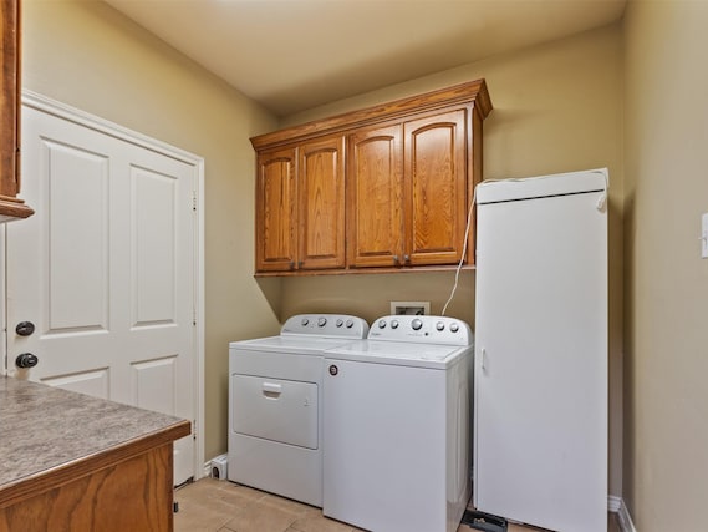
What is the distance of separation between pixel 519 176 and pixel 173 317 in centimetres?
223

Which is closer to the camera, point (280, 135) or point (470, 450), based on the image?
point (470, 450)

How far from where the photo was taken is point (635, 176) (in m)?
1.77

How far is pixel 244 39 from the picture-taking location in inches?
87.0

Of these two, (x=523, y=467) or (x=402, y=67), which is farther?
(x=402, y=67)

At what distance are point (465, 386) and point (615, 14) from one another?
213 cm

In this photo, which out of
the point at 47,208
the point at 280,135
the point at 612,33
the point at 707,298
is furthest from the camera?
the point at 280,135

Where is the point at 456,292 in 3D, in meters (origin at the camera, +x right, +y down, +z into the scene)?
(0.66, 0.17, 2.44)

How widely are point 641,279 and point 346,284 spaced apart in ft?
5.86

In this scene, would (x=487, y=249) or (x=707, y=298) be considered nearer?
(x=707, y=298)

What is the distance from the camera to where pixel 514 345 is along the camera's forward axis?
6.20ft

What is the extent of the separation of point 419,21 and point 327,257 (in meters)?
1.45

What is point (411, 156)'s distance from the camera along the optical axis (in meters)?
2.26

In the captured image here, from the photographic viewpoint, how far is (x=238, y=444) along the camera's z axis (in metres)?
2.35

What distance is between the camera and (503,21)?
6.76ft

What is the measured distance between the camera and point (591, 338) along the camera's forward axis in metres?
1.75

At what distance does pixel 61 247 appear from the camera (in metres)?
1.80

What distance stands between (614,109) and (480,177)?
0.78 m

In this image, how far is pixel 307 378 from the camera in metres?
2.14

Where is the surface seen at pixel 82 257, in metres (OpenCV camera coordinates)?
(-1.30, -0.04, 1.88)

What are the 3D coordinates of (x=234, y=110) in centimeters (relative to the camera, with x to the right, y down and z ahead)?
(-84, -110, 274)

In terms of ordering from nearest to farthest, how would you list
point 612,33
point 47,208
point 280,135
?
point 47,208 < point 612,33 < point 280,135

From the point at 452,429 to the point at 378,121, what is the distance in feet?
5.88
